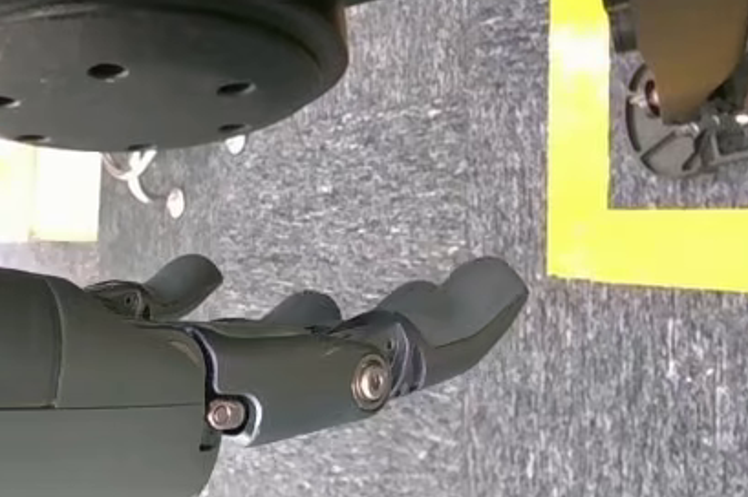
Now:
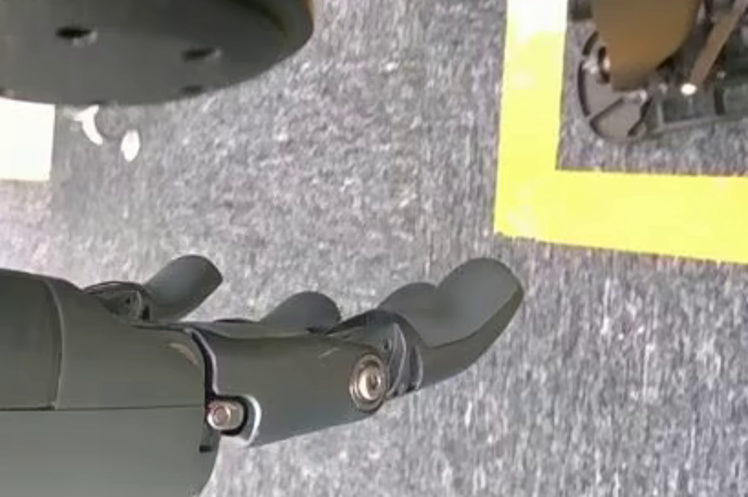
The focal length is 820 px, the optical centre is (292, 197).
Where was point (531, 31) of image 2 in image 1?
[574, 70]
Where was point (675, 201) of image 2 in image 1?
[738, 235]
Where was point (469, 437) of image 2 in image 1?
[532, 491]
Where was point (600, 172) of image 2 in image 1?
[655, 209]
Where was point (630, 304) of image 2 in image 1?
[696, 345]
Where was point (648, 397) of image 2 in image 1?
[722, 443]
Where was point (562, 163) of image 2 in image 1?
[614, 201]
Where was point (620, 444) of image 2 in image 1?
[696, 495]
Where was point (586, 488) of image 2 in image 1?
out of view
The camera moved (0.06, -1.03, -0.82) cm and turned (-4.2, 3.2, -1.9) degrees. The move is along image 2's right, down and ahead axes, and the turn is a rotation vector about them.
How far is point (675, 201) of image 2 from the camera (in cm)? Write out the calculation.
In image 1: (738, 235)
Lens distortion: small
With the camera's turn undone = (738, 235) rotated by (4.2, -3.2, 1.9) degrees = (679, 188)
Shift in y = 188 - 201 = -13 px
Pixels from centre = 188 - 197 = -9 px
Depth = (focal length * move down - pixels from centre * move ahead) / shift = (820 * (-1.03) - (-9) * (-0.82)) / (-13) = (-844.6 - 7.38) / (-13) = -851.98 / (-13) = 65.5 cm
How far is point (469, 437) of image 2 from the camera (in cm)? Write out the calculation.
In image 1: (532, 491)
Lens distortion: small
With the camera's turn undone = (532, 491) rotated by (4.2, -3.2, 1.9) degrees = (470, 428)
Shift in y = 428 - 437 = -9 px, too small to triangulate
Depth ≈ 76.1 cm
